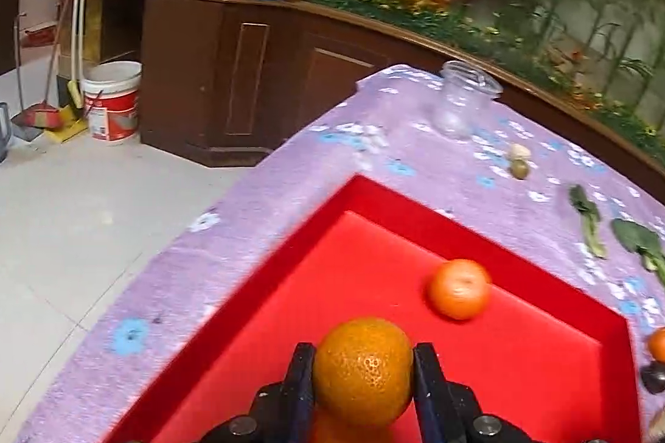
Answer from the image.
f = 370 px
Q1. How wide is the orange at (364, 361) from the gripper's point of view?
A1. For the orange at (364, 361), the width is 3 centimeters.

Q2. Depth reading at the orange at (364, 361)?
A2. Along the camera's viewing axis, the orange at (364, 361) is 10 centimeters out.

